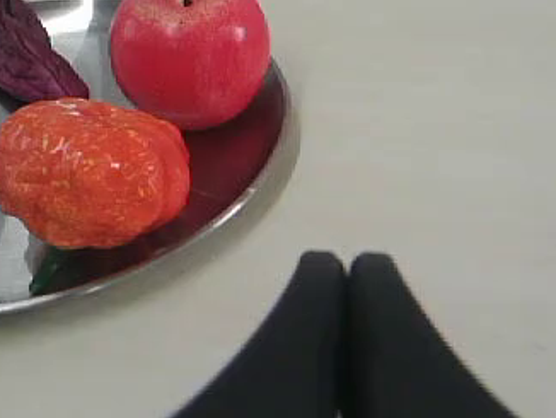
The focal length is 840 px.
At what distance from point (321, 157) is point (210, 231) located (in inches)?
3.29

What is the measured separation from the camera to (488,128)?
44.0 centimetres

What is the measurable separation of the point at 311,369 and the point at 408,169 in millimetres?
340

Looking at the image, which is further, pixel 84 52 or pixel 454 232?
pixel 84 52

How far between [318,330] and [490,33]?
18.02 inches

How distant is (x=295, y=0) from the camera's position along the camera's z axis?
0.558 metres

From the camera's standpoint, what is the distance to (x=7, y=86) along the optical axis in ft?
1.528

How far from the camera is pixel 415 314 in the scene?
0.099 meters

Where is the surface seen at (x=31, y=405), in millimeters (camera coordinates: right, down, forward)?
(-89, 70, 326)

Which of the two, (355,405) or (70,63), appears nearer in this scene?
(355,405)

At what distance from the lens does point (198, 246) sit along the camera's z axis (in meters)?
0.383

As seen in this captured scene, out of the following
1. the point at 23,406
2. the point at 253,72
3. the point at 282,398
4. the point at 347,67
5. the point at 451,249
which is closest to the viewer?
the point at 282,398

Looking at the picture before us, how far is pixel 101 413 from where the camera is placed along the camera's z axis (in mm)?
322

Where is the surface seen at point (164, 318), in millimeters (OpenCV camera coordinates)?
(-46, 43, 353)

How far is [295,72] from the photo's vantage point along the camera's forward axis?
49.0 cm

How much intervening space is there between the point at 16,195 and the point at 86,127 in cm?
3.7

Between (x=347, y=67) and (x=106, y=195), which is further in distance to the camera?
(x=347, y=67)

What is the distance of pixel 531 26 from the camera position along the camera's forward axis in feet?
1.708

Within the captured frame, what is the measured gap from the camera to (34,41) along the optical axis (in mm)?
469

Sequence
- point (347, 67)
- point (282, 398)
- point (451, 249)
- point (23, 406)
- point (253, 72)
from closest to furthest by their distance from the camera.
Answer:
point (282, 398), point (23, 406), point (451, 249), point (253, 72), point (347, 67)

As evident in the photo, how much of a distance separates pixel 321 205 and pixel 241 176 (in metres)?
0.042

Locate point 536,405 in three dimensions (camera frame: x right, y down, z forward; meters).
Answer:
(0.094, 0.071, 0.314)

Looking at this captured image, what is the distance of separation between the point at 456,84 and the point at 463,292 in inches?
6.34
